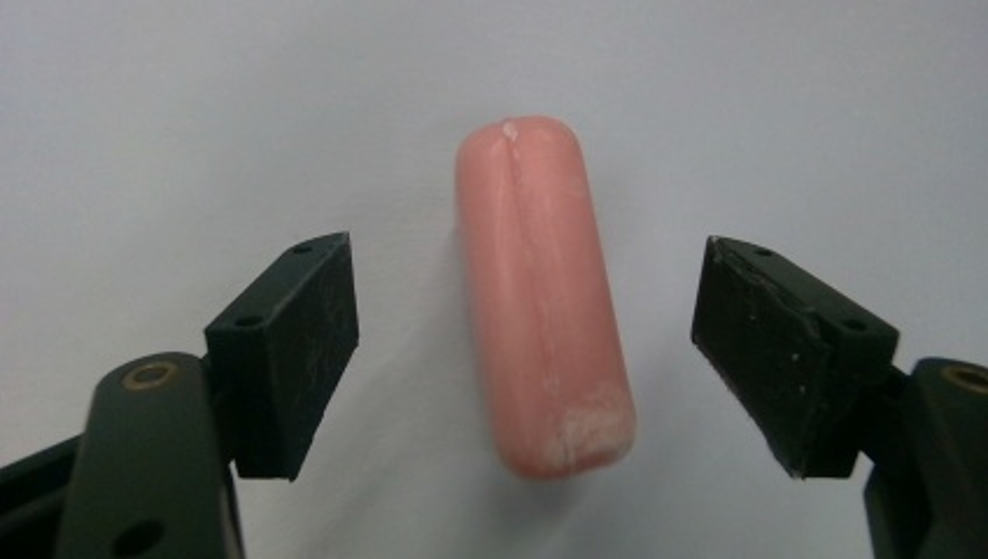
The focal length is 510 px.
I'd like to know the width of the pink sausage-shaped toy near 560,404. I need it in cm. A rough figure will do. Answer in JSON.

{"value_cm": 3}

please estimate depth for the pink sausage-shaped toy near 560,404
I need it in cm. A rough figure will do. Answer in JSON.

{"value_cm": 10}

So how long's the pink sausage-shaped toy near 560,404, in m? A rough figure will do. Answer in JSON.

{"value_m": 0.07}

